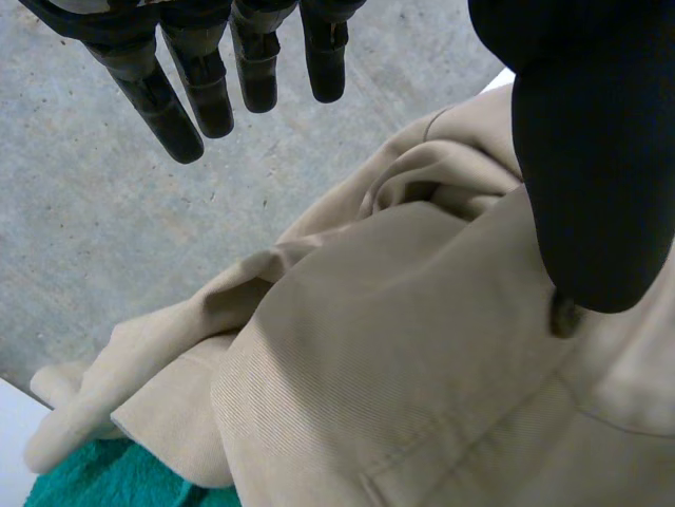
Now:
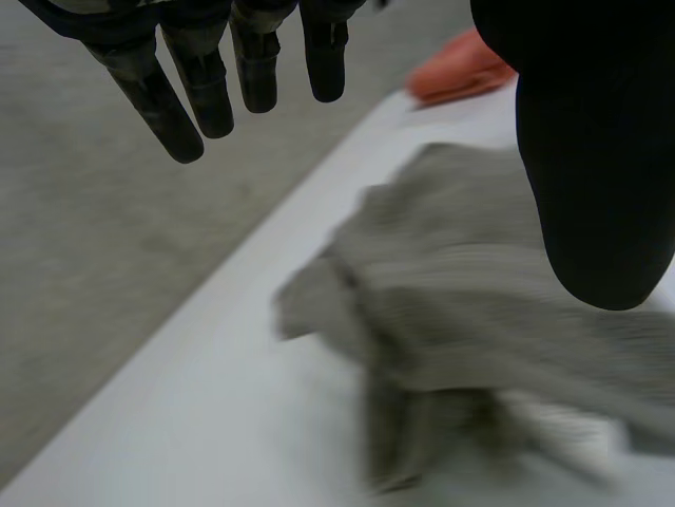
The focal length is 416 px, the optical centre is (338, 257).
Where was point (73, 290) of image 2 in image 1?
[305, 126]
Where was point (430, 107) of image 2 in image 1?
out of view
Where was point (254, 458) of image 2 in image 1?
out of view
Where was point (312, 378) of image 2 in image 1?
out of view
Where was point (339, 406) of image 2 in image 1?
out of view
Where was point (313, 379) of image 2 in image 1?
out of view
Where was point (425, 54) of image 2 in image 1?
out of view
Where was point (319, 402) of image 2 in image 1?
out of view
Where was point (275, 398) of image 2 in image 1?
out of view
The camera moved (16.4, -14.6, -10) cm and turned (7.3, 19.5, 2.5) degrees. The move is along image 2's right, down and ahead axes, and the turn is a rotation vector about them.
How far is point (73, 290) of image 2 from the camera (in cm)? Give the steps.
Same point in image 1: (305, 126)
Lens distortion: small
Without the rotation = (305, 126) rotated by (-7.3, -19.5, -2.5) degrees = (151, 178)
Disparity in y = 178 − 290 = -112 px
Pixels from centre = 178 − 257 = -79 px
Depth = (focal length × move down − pixels from centre × move ahead) ÷ disparity = (416 × (-14.6) − (-79) × (-10)) ÷ (-112) = (-6073.6 − 790) ÷ (-112) = -6863.6 ÷ (-112) = 61.3 cm
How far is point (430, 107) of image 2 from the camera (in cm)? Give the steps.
Same point in image 1: out of view, so can't triangulate
Depth by eye ≈ 70.2 cm
